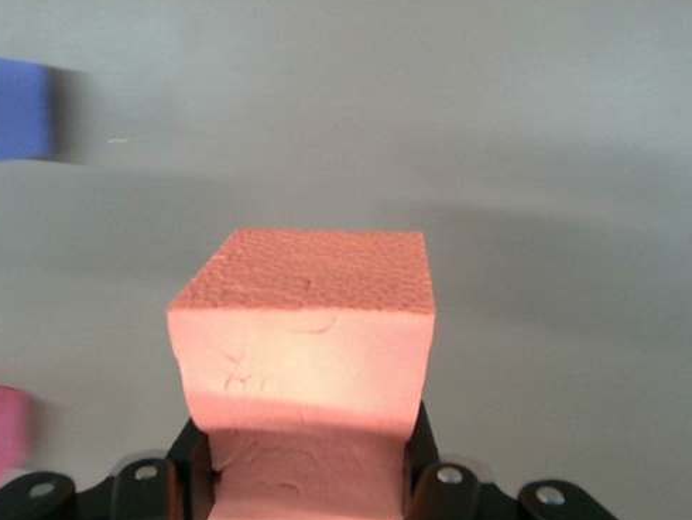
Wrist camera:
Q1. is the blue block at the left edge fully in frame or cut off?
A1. Cut off by the edge

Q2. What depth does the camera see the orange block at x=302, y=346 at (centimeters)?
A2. 12.4cm.

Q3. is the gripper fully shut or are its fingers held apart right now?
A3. The fingers are held apart, closed around a block rather than fully shut.

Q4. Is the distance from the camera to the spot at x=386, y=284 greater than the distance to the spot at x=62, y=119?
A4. No.

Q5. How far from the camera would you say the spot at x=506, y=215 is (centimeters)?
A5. 35.7cm.

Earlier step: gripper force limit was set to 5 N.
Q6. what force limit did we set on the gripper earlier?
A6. The gripper force limit was set to 5 N.

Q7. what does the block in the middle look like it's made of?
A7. It looks like it's made of soft foam.

